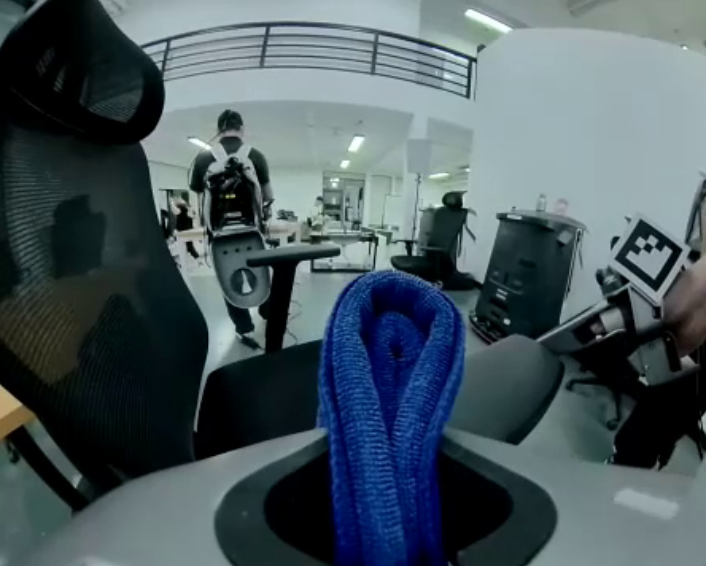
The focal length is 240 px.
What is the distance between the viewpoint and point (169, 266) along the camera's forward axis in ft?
1.34

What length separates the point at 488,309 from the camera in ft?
5.63

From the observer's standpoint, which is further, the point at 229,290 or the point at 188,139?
the point at 188,139

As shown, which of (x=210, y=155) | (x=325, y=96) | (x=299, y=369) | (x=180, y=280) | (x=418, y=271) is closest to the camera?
(x=180, y=280)

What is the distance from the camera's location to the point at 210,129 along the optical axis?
372.4 cm

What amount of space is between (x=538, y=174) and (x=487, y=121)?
136.3cm

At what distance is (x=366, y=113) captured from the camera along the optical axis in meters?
3.22

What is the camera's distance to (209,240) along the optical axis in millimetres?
1267

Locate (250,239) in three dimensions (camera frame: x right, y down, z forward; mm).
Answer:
(-586, -255, 1342)

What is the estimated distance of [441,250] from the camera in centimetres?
201.7

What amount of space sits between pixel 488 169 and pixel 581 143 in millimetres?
1411

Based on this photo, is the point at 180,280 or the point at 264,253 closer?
the point at 180,280

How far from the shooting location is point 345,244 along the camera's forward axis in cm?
351.1

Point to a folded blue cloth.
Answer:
(391, 438)

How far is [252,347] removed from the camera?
1.64 m

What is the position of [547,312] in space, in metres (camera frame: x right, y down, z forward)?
(1.378, 0.180, 1.371)

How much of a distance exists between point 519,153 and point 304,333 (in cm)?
298.4

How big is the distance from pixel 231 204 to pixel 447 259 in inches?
70.42
